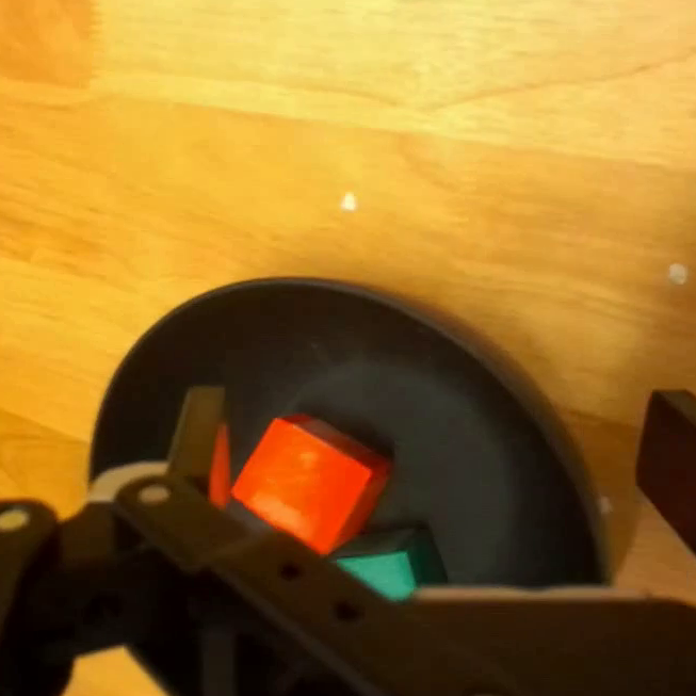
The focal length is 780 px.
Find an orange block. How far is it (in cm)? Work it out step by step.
Location: (310, 482)
Endpoints: (256, 449), (368, 516)
Size in pixels = sqrt((368 - 256)^2 + (516 - 449)^2) = 131 px
Physical size ≈ 4.7 cm
Distance from the camera = focal length * physical size / size in pixels = 780 * 4.7 / 131 = 28.0 cm
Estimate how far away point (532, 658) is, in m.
0.09
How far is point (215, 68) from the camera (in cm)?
29.6
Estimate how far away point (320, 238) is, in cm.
28.7
